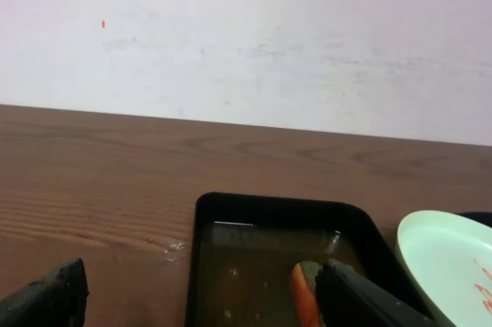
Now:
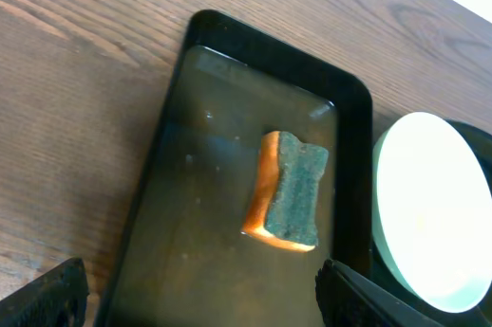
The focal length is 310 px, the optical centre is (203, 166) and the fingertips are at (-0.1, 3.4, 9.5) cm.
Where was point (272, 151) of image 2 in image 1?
[301, 282]
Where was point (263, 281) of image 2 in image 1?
out of view
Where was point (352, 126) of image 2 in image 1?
[365, 241]
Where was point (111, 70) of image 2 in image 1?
[144, 259]
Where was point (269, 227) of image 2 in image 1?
out of view
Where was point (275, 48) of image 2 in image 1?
[271, 204]
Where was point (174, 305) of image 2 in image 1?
out of view
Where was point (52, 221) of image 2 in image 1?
out of view
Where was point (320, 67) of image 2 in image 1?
[314, 207]
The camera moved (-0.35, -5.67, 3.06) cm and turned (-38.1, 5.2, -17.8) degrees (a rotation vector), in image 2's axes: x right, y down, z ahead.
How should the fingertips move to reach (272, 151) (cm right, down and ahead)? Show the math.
Same point in image 1: (301, 282)
Lens distortion: small
With the camera's turn undone = (301, 282) rotated by (38.1, -5.2, 17.8) degrees = (261, 90)
Disparity in y = 90 − 151 = -61 px
Pixels from centre = 90 − 166 = -76 px
Depth = (focal length × move down − pixels from centre × move ahead) / disparity = (310 × (-5.67) − (-76) × 3.06) / (-61) = (-1757.7 − (-232.56)) / (-61) = -1525.14 / (-61) = 25.0 cm
Right of the camera = (x − centre x) × depth / focal length = (272 − 203) × 25.0 / 310 = 5.6 cm
Down from the camera = (y − centre y) × depth / focal length = (151 − 166) × 25.0 / 310 = -1.2 cm
From the fingertips = (right, down, depth) − fingertips = (5.6, -1.2, 25.0) − (-0.1, 3.4, 9.5) = (5.7, -4.6, 15.5) cm
Between the fingers? no
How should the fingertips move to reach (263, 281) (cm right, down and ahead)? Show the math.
Same point in image 1: out of view, so can't triangulate
Estimated depth ≈ 24.3 cm
Right of the camera = (x − centre x) × depth / focal length = (263 − 203) × 24.3 / 310 = 4.7 cm
Down from the camera = (y − centre y) × depth / focal length = (281 − 166) × 24.3 / 310 = 9.0 cm
From the fingertips = (right, down, depth) − fingertips = (4.7, 9.0, 24.3) − (-0.1, 3.4, 9.5) = (4.8, 5.6, 14.8) cm
Between the fingers? no
